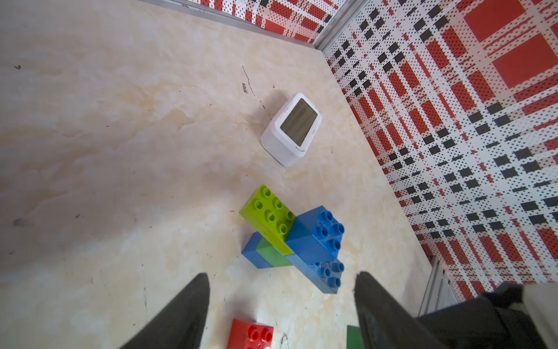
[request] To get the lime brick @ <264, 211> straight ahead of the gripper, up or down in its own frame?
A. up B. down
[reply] B. down
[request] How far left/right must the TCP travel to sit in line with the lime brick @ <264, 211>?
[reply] 1.6 cm to the left
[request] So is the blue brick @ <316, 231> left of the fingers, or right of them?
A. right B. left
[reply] A. right
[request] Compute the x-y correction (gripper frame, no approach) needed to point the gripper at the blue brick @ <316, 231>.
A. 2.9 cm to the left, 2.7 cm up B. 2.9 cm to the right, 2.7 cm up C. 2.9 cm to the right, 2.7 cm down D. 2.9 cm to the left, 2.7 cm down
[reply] C. 2.9 cm to the right, 2.7 cm down
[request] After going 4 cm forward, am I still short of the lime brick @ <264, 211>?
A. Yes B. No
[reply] A. Yes
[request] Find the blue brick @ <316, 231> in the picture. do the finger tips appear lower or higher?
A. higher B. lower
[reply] B. lower
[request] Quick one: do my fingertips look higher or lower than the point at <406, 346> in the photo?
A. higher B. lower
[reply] A. higher
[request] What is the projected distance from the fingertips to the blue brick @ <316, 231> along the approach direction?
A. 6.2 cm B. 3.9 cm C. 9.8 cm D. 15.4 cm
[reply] A. 6.2 cm
